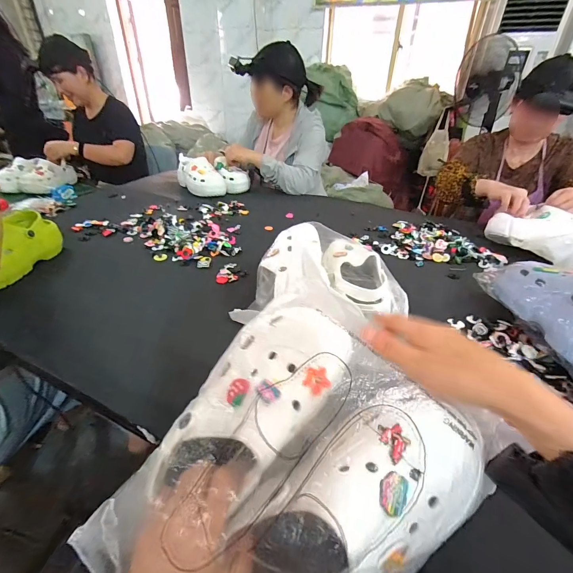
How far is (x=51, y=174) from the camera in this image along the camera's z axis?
1.388 m

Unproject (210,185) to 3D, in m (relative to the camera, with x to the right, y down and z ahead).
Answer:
(-0.269, -0.358, 1.096)

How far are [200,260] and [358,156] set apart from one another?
2025 mm

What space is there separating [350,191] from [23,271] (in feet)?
5.438

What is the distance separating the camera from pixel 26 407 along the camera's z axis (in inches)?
25.19

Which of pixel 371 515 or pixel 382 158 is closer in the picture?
pixel 371 515

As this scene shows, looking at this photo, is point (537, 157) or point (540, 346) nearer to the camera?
point (540, 346)

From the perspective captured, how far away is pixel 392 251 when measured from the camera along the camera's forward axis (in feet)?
2.616

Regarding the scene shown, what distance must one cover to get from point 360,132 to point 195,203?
1.758 metres

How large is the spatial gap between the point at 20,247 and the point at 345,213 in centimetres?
99.1

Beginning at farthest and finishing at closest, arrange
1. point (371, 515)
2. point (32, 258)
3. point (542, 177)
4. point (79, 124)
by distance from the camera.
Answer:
1. point (79, 124)
2. point (542, 177)
3. point (32, 258)
4. point (371, 515)

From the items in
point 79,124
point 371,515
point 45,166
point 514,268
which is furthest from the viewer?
point 79,124

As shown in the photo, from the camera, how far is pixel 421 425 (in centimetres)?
24.7

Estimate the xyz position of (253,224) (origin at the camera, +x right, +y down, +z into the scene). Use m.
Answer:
(-0.099, -0.190, 0.938)

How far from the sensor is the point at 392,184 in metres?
2.490

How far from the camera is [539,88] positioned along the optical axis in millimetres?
918

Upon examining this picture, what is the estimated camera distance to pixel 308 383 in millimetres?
279

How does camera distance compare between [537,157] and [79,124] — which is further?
[79,124]

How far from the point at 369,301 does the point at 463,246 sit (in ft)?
1.490

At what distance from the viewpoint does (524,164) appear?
107.4 centimetres

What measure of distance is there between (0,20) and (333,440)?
2308 mm

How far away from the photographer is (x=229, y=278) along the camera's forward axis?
0.676 m

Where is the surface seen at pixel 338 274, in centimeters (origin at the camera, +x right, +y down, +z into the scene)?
(9.4, -2.1, 55.5)
